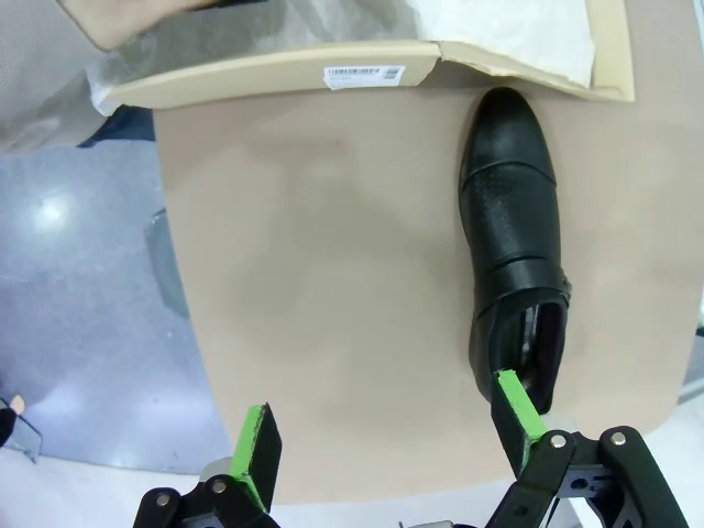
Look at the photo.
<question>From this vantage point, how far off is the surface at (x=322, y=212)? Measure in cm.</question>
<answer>The depth is 33.1 cm.</answer>
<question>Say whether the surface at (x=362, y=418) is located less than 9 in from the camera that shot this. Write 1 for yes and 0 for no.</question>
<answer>0</answer>
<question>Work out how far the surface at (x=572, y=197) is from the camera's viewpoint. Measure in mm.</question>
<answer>332 mm or so.</answer>
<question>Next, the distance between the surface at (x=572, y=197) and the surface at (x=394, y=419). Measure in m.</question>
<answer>Roughly 0.287 m.</answer>
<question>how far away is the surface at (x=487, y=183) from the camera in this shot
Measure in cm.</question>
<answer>The surface at (x=487, y=183) sits about 28.8 cm away.</answer>
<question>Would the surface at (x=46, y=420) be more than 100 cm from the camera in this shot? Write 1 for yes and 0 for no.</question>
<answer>1</answer>
